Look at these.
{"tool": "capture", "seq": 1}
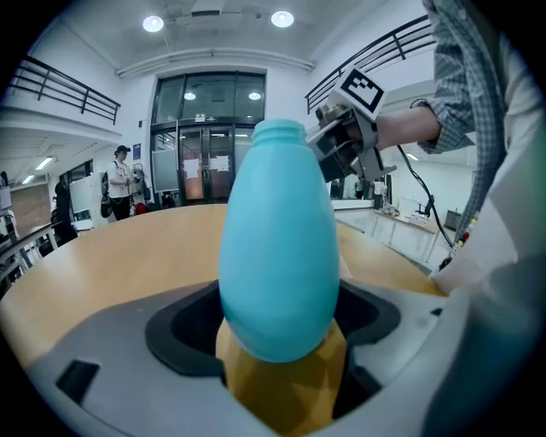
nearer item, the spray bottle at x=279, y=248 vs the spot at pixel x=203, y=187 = spray bottle at x=279, y=248
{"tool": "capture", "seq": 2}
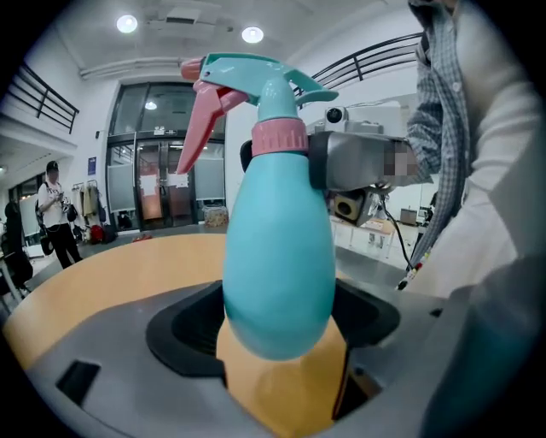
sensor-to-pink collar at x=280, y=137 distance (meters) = 0.062
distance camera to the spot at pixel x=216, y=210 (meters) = 3.366
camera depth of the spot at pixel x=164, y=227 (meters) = 3.010
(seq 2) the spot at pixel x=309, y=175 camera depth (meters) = 0.065
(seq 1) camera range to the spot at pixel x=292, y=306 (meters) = 0.066
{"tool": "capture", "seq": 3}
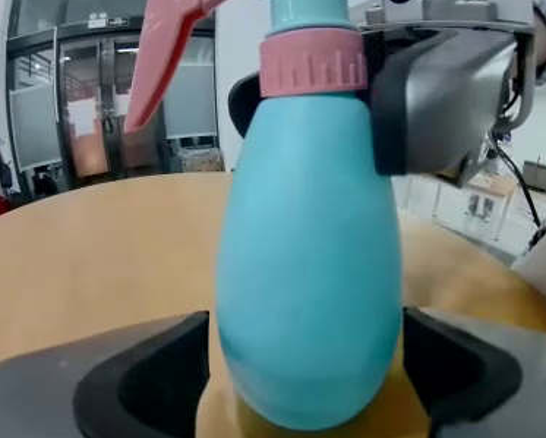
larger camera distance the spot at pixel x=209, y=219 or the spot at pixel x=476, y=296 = spot at pixel x=209, y=219
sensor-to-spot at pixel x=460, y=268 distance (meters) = 0.166
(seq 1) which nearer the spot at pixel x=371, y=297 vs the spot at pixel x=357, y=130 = spot at pixel x=371, y=297
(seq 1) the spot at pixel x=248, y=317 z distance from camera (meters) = 0.070
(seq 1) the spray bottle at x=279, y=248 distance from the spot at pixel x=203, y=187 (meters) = 4.218
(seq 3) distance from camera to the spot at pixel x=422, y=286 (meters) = 0.154
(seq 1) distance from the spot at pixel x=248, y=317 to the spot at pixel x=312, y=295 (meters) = 0.043
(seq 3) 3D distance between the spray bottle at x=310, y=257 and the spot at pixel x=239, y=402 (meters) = 0.092
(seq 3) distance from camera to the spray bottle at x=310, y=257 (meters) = 0.054
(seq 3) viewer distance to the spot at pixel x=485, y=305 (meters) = 0.120
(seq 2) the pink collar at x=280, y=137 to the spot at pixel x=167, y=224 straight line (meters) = 4.269
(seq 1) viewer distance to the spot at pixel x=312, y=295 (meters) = 0.068
